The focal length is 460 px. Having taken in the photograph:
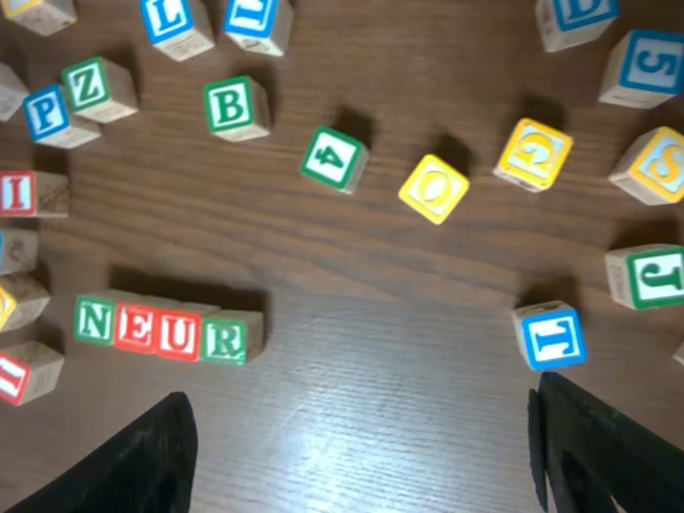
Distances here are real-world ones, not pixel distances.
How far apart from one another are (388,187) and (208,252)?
0.13 meters

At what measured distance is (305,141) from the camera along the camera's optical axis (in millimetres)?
302

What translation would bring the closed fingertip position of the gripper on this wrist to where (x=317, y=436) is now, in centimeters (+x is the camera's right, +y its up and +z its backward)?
(-1.8, -8.7, -21.8)

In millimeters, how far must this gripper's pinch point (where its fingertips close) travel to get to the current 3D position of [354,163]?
193

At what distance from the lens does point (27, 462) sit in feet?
1.19

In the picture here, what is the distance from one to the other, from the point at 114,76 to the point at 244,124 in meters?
0.10

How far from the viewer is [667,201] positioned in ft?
0.78

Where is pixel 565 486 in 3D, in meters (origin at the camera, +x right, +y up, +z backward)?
(0.041, -0.042, -0.084)

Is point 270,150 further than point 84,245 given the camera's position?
No

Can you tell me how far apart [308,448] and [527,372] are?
0.15m

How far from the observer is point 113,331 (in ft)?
1.00

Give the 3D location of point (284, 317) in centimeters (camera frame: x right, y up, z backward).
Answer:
(-3.8, -4.1, -31.2)

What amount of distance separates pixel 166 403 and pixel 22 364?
303mm

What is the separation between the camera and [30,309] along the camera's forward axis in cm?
33.7

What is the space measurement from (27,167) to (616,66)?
39.6 cm

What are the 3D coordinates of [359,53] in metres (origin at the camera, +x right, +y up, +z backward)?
(0.011, 0.129, -0.292)

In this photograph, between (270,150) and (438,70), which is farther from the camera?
(270,150)

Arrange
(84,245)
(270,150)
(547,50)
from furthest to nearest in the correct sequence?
(84,245) → (270,150) → (547,50)

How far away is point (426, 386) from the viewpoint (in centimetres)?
29.5

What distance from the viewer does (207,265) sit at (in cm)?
32.1

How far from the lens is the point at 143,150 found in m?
0.33

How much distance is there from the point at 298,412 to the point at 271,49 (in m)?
0.24

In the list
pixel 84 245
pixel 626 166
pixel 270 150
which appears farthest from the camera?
pixel 84 245

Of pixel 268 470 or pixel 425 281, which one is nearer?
pixel 425 281

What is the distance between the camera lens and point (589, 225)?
0.27 metres

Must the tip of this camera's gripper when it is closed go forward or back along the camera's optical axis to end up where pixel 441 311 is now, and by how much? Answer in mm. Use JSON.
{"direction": "forward", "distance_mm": 196}

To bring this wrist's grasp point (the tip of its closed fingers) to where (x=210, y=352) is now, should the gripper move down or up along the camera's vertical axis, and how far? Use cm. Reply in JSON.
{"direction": "down", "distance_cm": 2.6}
